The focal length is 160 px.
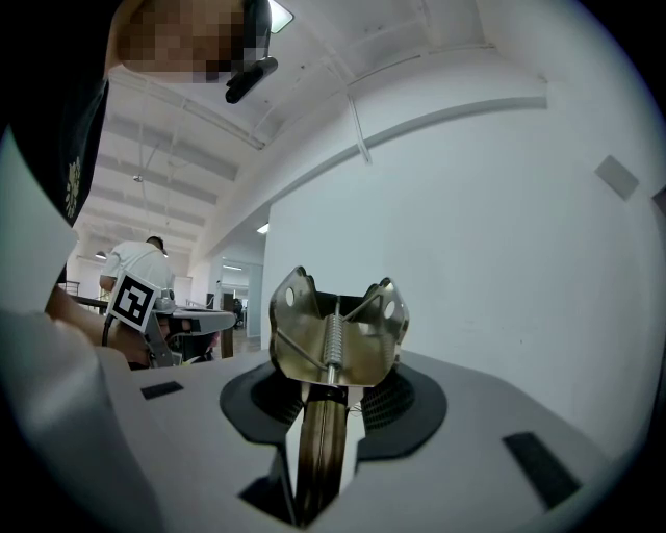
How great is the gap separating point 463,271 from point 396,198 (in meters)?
0.442

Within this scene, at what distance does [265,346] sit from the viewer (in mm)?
1117

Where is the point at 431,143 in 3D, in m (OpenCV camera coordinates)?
(0.499, -0.636, 0.613)

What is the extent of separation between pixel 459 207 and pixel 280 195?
135.3 centimetres

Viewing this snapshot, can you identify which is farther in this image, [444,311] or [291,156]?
[291,156]

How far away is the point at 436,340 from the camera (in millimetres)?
497

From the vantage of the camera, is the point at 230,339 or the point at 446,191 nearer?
the point at 446,191

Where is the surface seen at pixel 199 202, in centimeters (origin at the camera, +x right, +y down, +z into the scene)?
(-376.7, -175.9, 337.6)

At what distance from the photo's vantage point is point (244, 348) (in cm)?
334.1

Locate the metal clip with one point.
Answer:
(335, 345)

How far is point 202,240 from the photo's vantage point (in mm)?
4070

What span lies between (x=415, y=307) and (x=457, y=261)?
0.240m

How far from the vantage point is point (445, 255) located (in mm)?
535

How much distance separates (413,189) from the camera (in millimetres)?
650

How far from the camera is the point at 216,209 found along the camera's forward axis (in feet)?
10.733

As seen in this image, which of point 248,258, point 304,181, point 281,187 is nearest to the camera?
point 304,181

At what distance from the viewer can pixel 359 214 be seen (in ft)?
2.652

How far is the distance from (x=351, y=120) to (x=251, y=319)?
536.8 centimetres
